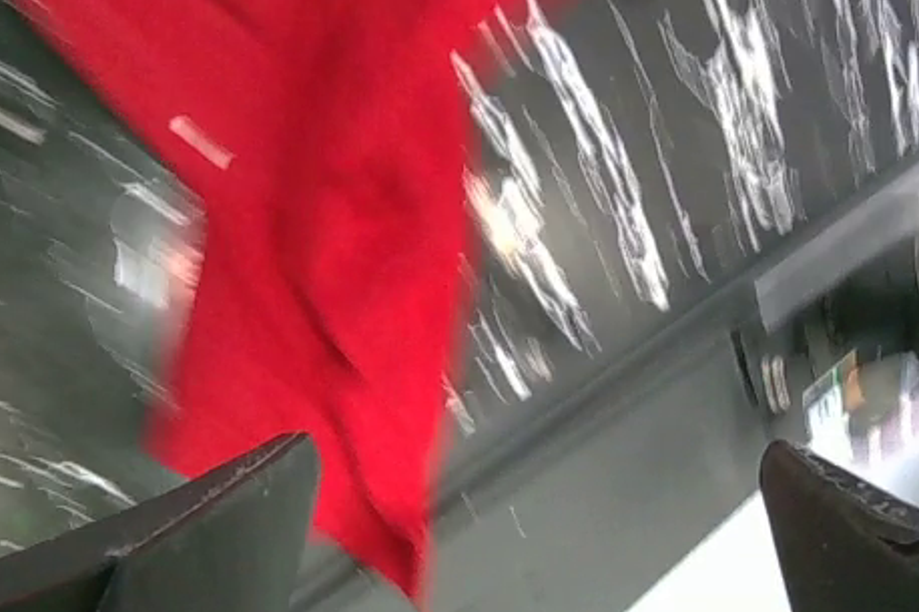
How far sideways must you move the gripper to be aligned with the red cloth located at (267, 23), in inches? Left 4.5 inches
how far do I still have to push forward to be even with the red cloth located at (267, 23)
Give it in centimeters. 22.9 centimeters
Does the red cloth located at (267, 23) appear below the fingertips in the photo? No
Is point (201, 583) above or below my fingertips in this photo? Below
